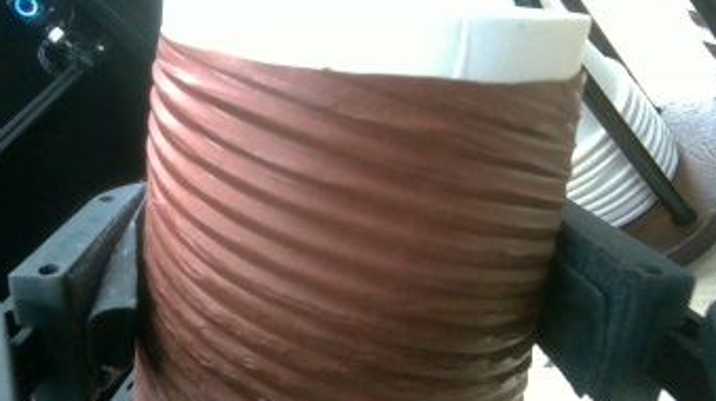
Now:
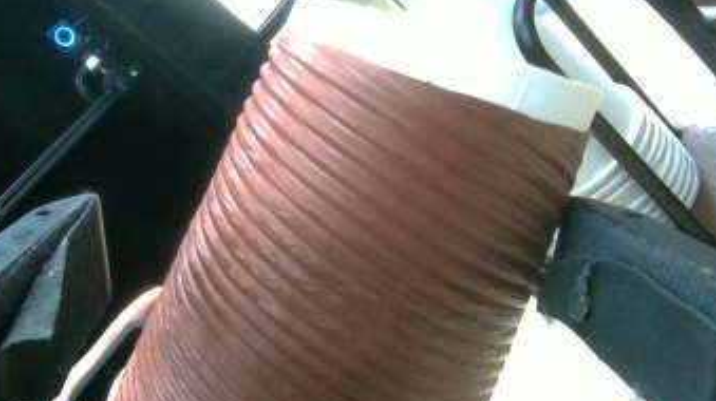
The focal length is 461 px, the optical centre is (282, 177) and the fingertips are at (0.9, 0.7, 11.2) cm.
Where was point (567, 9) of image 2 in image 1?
out of view
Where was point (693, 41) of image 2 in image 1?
out of view
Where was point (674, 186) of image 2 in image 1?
[657, 157]
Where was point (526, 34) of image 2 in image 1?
out of view
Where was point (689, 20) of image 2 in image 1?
out of view
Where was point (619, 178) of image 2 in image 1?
[606, 149]
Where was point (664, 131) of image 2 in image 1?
[647, 105]
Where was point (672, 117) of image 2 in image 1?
[653, 96]
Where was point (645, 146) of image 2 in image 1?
[632, 116]
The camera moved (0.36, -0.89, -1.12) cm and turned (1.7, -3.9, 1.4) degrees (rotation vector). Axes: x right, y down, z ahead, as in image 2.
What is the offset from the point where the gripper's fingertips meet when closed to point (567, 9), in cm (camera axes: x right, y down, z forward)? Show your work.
In image 1: out of view, so can't triangulate
Depth ≈ 19.7 cm
Right of the camera ≈ 12.3 cm
Down from the camera ≈ -7.3 cm
From the fingertips = (right, down, depth) − fingertips = (12.3, -7.3, 19.7) − (0.9, 0.7, 11.2) = (11.4, -8.0, 8.5) cm
Between the fingers? no
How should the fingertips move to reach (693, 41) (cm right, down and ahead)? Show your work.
In image 1: out of view, so can't triangulate
Depth ≈ 12.7 cm
Right of the camera = (x − centre x) × depth ÷ focal length = (693 − 282) × 12.7 ÷ 461 = 11.3 cm
Down from the camera = (y − centre y) × depth ÷ focal length = (41 − 177) × 12.7 ÷ 461 = -3.7 cm
From the fingertips = (right, down, depth) − fingertips = (11.3, -3.7, 12.7) − (0.9, 0.7, 11.2) = (10.4, -4.4, 1.5) cm
Between the fingers? no
